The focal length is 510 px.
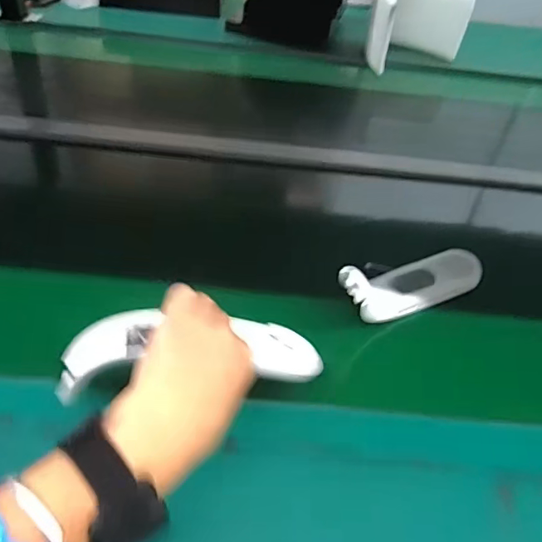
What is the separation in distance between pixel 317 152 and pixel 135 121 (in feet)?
1.485

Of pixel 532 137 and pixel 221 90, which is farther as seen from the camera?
pixel 532 137

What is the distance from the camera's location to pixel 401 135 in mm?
1126

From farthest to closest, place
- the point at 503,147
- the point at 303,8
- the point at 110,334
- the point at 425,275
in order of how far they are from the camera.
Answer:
the point at 503,147, the point at 303,8, the point at 425,275, the point at 110,334

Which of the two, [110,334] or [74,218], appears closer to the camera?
[110,334]

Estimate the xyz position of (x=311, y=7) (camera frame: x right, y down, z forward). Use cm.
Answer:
(8.2, -53.1, 100.6)

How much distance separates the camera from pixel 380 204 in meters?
1.488

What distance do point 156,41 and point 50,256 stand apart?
1.739 feet

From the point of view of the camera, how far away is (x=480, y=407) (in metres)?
0.936

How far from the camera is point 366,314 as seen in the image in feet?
1.583

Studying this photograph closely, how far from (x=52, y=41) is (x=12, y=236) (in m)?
0.444

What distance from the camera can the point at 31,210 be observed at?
3.319ft

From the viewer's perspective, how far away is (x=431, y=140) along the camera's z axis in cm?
115.4

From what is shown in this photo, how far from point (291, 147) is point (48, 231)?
1.906 feet

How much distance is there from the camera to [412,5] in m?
1.030

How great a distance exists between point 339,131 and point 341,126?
1.3 centimetres

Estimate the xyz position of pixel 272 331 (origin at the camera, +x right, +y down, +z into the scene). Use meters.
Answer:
(0.001, 0.050, 0.428)

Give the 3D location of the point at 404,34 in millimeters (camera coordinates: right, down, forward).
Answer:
(284, -504, 1068)

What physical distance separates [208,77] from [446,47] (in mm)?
525

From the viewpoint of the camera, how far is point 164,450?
0.275 m

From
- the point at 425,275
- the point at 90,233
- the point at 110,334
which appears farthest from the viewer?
the point at 90,233

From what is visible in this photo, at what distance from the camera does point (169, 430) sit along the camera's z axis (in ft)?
0.918

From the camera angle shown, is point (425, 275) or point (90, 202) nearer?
point (425, 275)
